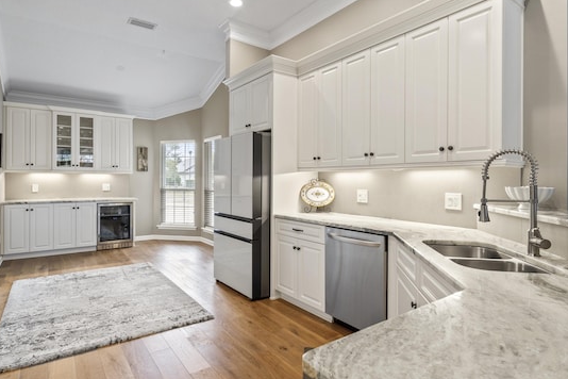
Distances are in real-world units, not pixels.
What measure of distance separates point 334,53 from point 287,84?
0.61m

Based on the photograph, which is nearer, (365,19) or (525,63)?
(525,63)

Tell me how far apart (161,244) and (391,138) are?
17.0ft

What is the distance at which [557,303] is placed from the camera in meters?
1.06

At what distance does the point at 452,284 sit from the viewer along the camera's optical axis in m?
1.38

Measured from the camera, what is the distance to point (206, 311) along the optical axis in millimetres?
3216

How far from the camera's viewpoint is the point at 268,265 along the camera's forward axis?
359 centimetres

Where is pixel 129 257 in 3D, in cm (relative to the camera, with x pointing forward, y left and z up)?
(548, 255, -111)

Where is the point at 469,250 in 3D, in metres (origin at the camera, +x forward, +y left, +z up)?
(2.06, -1.09, -0.36)

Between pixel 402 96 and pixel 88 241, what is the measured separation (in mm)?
5591

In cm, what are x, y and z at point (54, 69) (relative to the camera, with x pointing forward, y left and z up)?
(515, 363, 189)

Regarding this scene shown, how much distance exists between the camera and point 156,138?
277 inches

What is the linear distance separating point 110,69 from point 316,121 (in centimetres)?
393

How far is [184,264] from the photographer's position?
5.02 m

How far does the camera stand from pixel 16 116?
534 centimetres

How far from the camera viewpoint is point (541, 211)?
6.61ft

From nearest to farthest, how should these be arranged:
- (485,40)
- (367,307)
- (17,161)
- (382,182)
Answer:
(485,40) < (367,307) < (382,182) < (17,161)

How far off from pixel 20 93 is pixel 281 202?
5.40 m

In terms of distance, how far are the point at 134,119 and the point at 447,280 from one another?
6790 mm

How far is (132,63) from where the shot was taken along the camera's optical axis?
17.3ft

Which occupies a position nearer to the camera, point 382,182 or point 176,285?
point 382,182

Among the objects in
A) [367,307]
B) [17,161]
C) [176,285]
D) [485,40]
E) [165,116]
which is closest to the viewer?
[485,40]

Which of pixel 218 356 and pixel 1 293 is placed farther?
pixel 1 293
